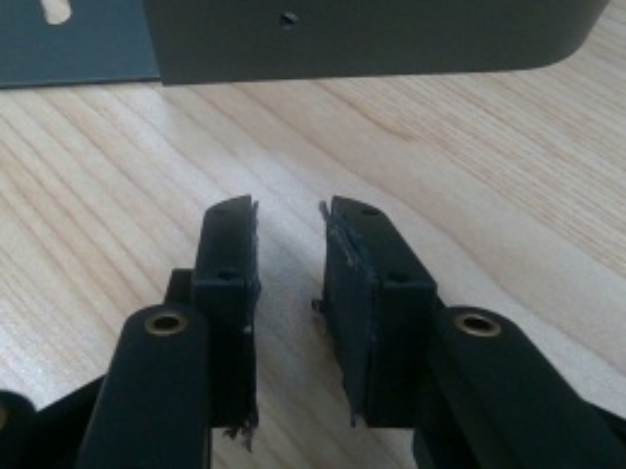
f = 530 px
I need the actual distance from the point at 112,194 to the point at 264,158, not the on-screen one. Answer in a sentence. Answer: The distance is about 38mm.
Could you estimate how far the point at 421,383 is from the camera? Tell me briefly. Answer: Roughly 77mm from the viewpoint.
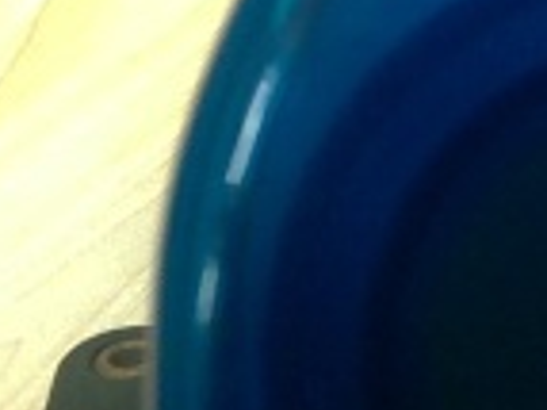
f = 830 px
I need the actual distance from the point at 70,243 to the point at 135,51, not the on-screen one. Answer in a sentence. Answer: The distance is about 49mm.
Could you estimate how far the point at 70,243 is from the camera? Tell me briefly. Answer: Roughly 205mm from the viewpoint.
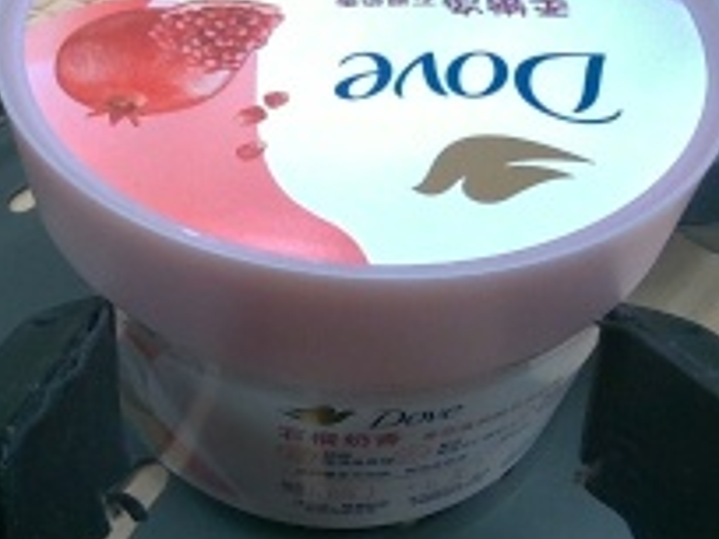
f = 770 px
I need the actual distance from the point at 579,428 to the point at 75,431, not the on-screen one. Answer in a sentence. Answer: The distance is about 101mm.
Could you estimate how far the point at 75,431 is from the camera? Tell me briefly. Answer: Roughly 76mm from the viewpoint.
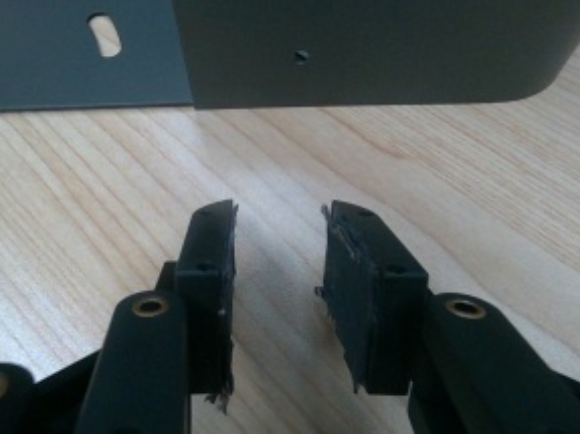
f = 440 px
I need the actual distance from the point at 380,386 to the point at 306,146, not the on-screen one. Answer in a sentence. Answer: The distance is about 77mm.
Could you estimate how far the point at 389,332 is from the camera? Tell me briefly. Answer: Roughly 74mm from the viewpoint.
